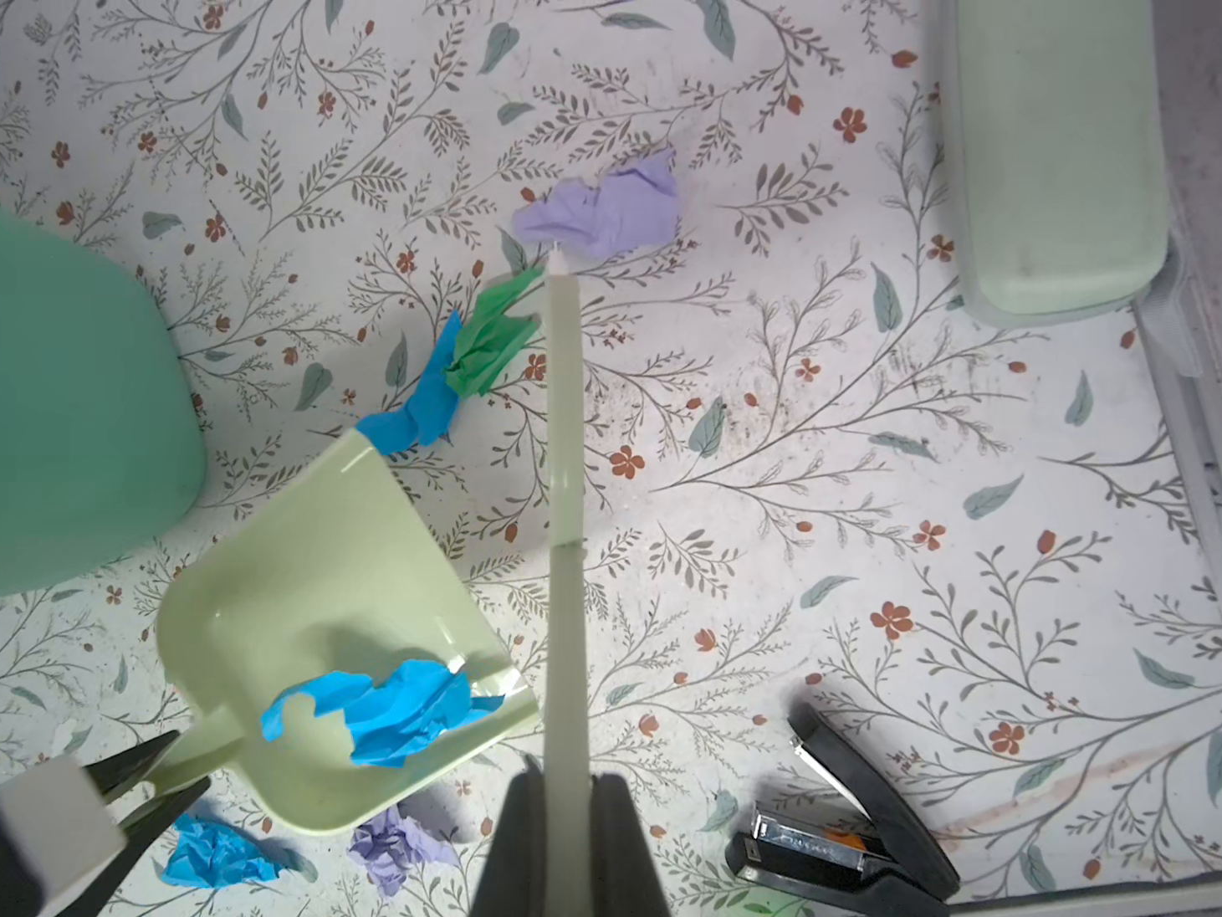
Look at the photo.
I'm curious how wide the dustpan located at (329,587) is. -> ~13.5 cm
Next, the distance between the teal bin located at (55,399) and the dustpan located at (329,587). -> ~17.3 cm
